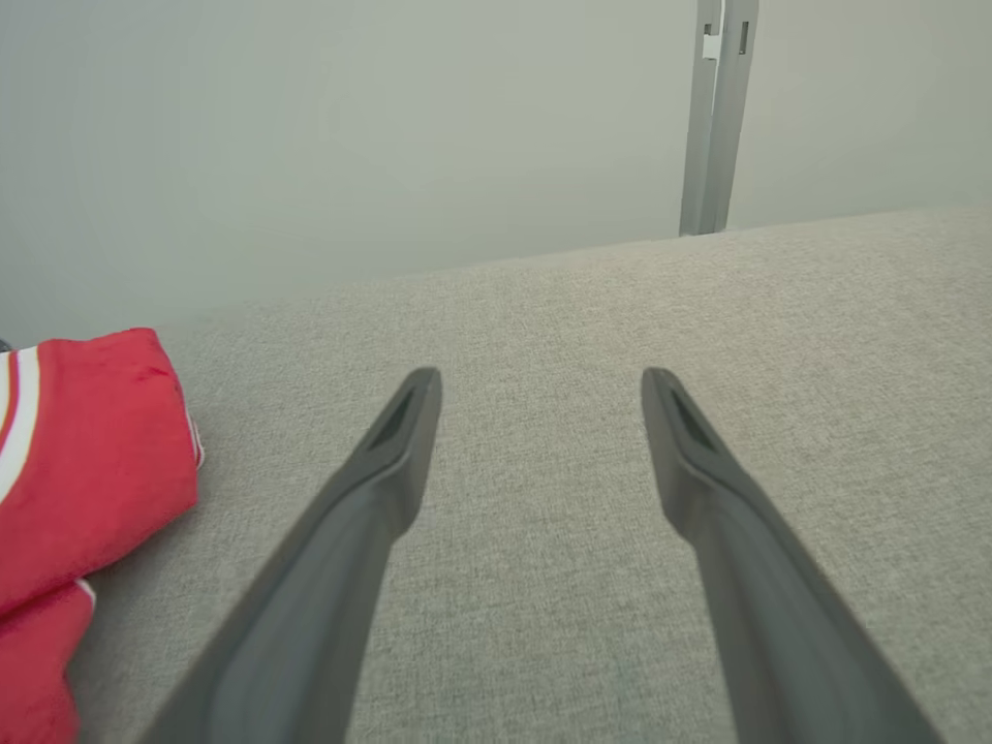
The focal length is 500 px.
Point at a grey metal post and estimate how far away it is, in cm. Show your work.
Location: (714, 114)
Edge pixels: (690, 115), (742, 119)
Size in the image = sqrt((742 - 690)**2 + (119 - 115)**2) = 52 px
True size ~ 7.0 cm
Depth = focal length * true size / size in the image = 500 * 7.0 / 52 = 67.3 cm
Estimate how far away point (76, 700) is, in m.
0.15
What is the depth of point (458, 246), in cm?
68.8
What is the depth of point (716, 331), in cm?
27.5
